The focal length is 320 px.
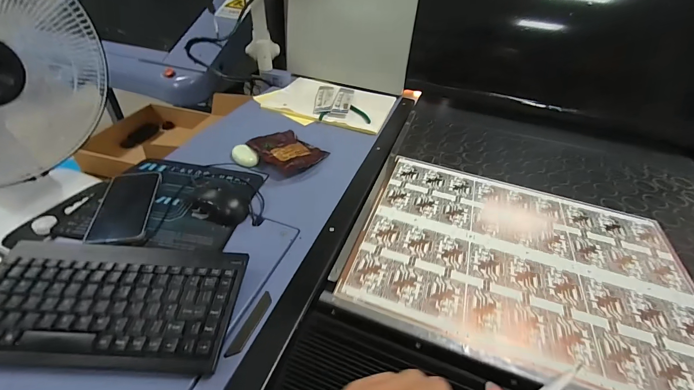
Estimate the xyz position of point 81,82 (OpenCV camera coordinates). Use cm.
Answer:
(-64.2, -27.2, 76.9)

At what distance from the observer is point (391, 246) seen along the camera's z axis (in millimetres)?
494

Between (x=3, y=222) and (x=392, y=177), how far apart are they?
0.93 meters

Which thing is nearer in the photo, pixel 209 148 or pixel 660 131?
pixel 209 148

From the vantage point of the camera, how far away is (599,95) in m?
1.12

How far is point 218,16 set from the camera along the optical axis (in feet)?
5.44

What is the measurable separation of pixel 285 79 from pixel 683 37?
44.47 inches

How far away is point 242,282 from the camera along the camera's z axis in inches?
16.21

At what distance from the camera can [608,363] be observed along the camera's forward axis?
37.8 cm

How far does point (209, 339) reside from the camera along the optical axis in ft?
1.11

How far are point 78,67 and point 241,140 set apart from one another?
430mm

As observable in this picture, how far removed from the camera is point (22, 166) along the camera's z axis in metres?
0.81

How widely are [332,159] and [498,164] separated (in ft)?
1.20

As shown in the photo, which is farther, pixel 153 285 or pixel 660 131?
pixel 660 131

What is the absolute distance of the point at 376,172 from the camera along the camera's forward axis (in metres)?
0.65

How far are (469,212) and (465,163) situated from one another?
170mm

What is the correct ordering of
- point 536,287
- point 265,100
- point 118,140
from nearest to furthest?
point 536,287 < point 265,100 < point 118,140

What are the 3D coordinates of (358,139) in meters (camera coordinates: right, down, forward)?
(0.027, -0.132, 0.749)

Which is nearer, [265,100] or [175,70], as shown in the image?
[265,100]

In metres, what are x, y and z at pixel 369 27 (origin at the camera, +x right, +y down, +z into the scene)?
(0.067, -0.486, 0.920)

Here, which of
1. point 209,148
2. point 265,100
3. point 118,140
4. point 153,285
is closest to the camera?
point 153,285

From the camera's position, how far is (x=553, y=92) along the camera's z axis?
4.151ft

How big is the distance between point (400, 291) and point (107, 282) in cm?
36.2
